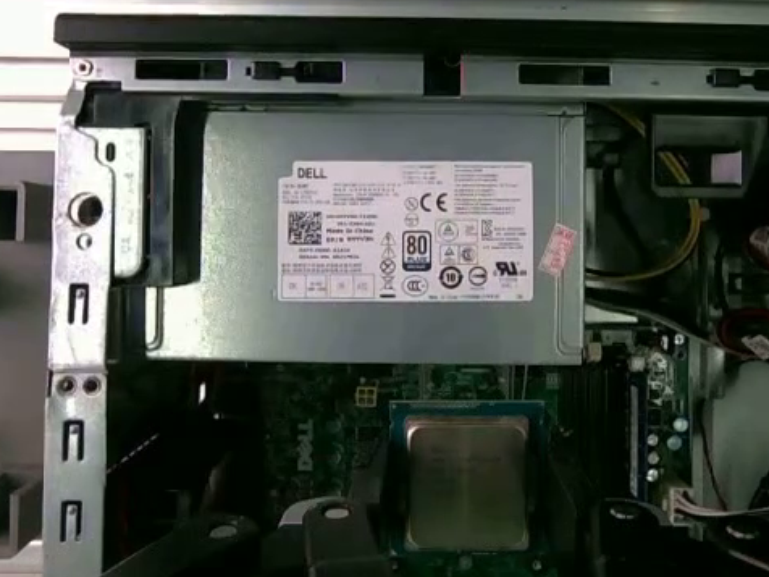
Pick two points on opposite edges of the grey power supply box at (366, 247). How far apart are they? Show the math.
Real size ≈ 7.8 cm
Opposite edges: (366, 104), (366, 361)
Size in the image = 361 − 104 = 257 px
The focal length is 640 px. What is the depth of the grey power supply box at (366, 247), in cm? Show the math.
Depth = focal length × real size / size in the image = 640 × 7.8 / 257 = 19.4 cm
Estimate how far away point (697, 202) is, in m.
0.268
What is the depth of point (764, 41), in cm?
18.5
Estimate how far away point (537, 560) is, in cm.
14.8
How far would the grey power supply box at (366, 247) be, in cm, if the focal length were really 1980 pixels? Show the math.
Depth = focal length × real size / size in the image = 1980 × 7.8 / 257 = 60.1 cm
